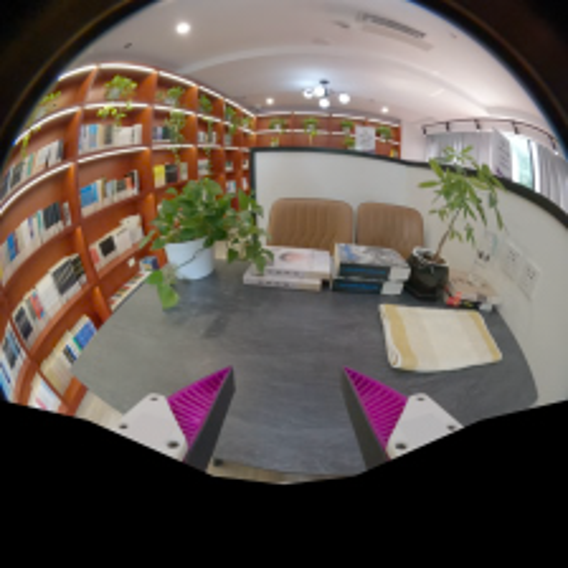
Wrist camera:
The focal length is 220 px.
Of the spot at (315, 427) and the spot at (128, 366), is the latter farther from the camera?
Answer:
Yes
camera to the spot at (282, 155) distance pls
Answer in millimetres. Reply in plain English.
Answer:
The camera is 1383mm from the spot at (282, 155).
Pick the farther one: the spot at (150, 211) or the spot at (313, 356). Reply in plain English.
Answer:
The spot at (150, 211) is deeper.
